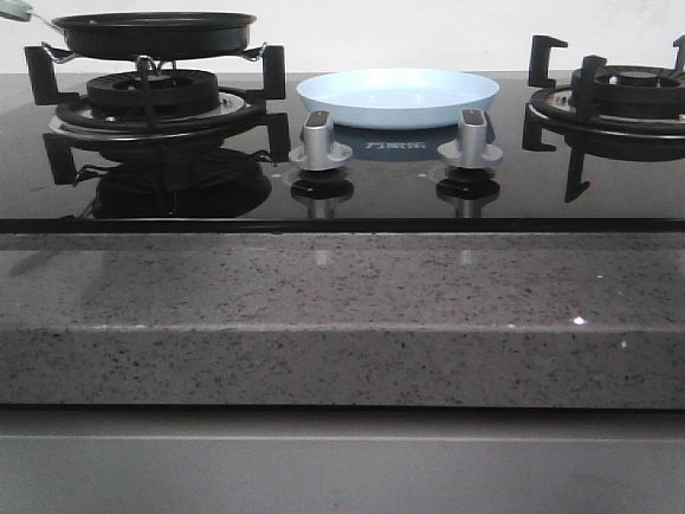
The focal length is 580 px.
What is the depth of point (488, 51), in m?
0.77
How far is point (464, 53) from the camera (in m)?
0.77
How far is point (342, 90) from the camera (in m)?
0.60
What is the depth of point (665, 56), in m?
0.77
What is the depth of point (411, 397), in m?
0.25
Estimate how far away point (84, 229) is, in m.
0.32
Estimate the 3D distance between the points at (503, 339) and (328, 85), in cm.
41.3
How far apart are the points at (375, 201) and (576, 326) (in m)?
0.64
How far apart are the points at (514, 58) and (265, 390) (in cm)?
64.7
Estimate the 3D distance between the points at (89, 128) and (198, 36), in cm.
11.4
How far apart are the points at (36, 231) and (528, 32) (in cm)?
64.4
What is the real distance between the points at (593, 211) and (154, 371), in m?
0.74
